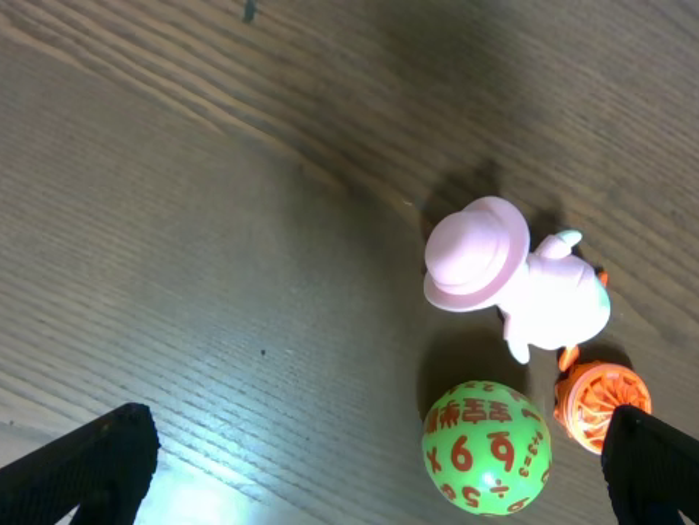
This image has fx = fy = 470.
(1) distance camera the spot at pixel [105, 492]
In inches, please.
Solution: Roughly 3.4 inches.
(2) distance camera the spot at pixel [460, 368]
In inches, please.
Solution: Roughly 11.1 inches.
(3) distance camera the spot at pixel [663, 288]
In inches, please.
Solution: Roughly 11.6 inches.
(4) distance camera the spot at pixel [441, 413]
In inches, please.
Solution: Roughly 9.5 inches.
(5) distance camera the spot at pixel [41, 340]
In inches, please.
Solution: Roughly 10.2 inches.
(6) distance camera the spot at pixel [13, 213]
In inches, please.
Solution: Roughly 10.2 inches.
